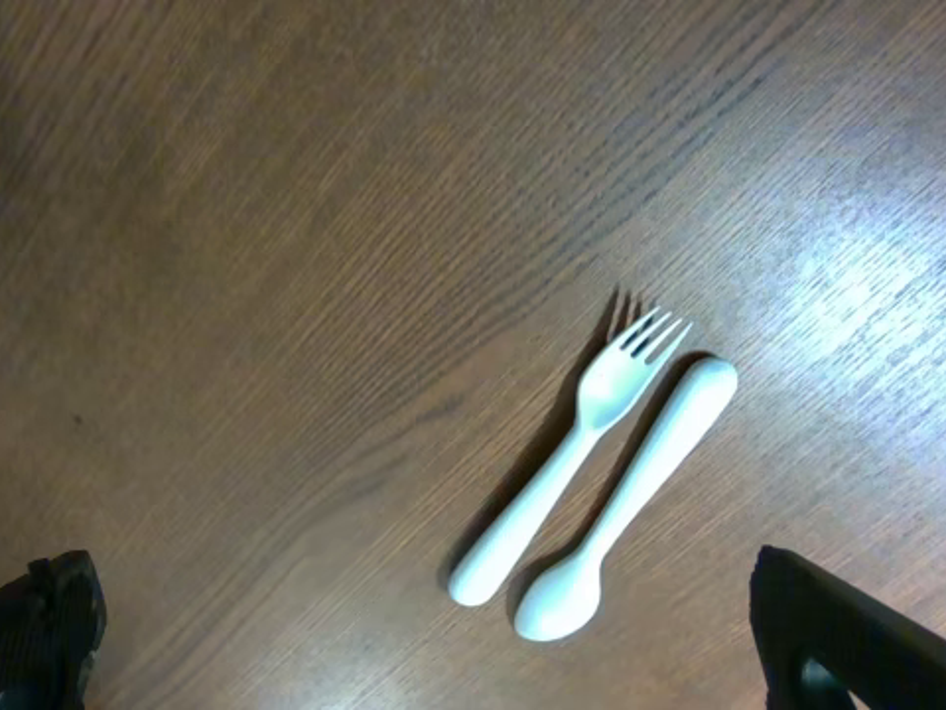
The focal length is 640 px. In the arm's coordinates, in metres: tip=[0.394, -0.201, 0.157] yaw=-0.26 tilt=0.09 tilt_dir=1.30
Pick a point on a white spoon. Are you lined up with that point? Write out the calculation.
White spoon: at (562, 594)
Where the gripper would land: (412, 304)
Gap right in the image ≈ 0.068 m
Gap up in the image ≈ -0.136 m
Image right, in the arm's axes = (cos(yaw), sin(yaw)) = (cos(-0.26), sin(-0.26)) = (0.966, -0.257)
Image up, in the arm's axes = (-sin(yaw), cos(yaw)) = (0.257, 0.966)
Move = gap right × image right + gap up × image up = 0.068 × (0.966, -0.257) + (-0.136) × (0.257, 0.966) = (0.031, -0.149) m
New position = tip + move = (0.394, -0.201) + (0.031, -0.149) = (0.425, -0.350) m
Distance to move = √(0.031² + (-0.149)²) = 0.152 m
Lined up (within 0.02 m)? 0.152 ≥ 0.02, so no
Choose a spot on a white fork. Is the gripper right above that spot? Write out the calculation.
White fork: at (615, 381)
Where the gripper would land: (412, 304)
Gap right in the image ≈ 0.081 m
Gap up in the image ≈ -0.030 m
Image right, in the arm's axes = (cos(yaw), sin(yaw)) = (cos(-0.26), sin(-0.26)) = (0.966, -0.257)
Image up, in the arm's axes = (-sin(yaw), cos(yaw)) = (0.257, 0.966)
Move = gap right × image right + gap up × image up = 0.081 × (0.966, -0.257) + (-0.030) × (0.257, 0.966) = (0.071, -0.050) m
New position = tip + move = (0.394, -0.201) + (0.071, -0.050) = (0.465, -0.251) m
Distance to move = √(0.071² + (-0.050)²) = 0.087 m
Lined up (within 0.02 m)? 0.087 ≥ 0.02, so no
